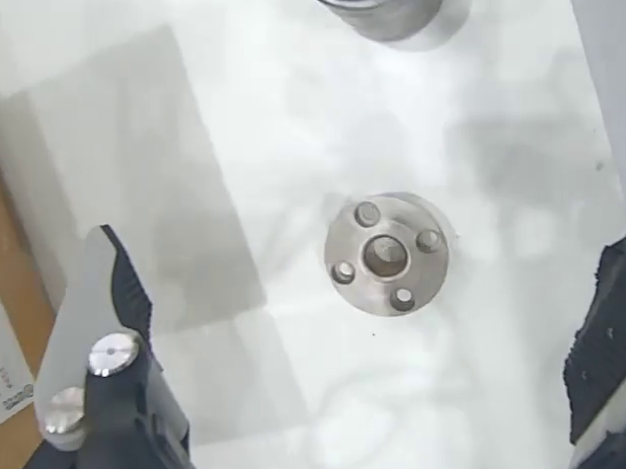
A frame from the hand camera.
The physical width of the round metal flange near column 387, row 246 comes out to 5.7 cm.
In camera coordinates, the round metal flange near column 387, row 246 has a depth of 21.9 cm.
